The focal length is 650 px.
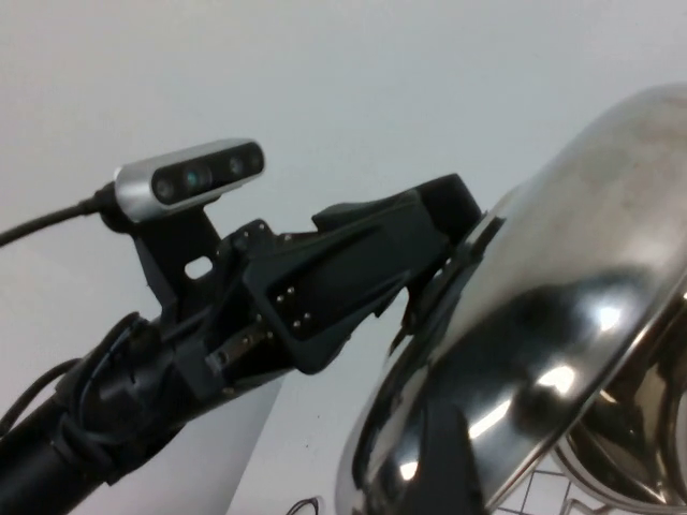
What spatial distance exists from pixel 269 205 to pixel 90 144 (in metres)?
0.18

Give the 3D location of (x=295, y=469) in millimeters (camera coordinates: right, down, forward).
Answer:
(-56, 245, 809)

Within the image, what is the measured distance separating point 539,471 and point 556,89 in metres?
0.33

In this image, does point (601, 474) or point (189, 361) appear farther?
point (601, 474)

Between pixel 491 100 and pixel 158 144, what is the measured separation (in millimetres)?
321

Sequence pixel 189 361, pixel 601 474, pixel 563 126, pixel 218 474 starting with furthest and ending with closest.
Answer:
pixel 218 474 > pixel 563 126 > pixel 601 474 > pixel 189 361

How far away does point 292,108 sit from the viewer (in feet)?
2.09

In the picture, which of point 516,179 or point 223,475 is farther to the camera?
point 223,475

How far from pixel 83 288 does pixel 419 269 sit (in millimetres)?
576

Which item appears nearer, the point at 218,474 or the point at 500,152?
the point at 500,152

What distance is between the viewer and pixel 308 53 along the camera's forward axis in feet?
1.99

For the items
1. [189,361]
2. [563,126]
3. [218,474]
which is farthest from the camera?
[218,474]

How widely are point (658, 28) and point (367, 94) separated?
261 mm

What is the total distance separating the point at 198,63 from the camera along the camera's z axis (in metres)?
0.62

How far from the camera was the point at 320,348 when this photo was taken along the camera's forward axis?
0.22 meters

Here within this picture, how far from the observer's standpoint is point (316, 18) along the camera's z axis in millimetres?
579

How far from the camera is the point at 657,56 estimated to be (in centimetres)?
48.4

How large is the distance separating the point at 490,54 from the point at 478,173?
0.521 feet

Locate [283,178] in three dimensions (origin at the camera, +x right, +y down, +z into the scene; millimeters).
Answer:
(-59, -95, 667)

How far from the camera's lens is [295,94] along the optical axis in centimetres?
62.9

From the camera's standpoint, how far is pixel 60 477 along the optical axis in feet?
1.04

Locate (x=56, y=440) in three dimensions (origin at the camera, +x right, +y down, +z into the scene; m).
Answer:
(-0.136, 0.080, 0.313)

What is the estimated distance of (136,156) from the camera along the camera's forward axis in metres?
0.65
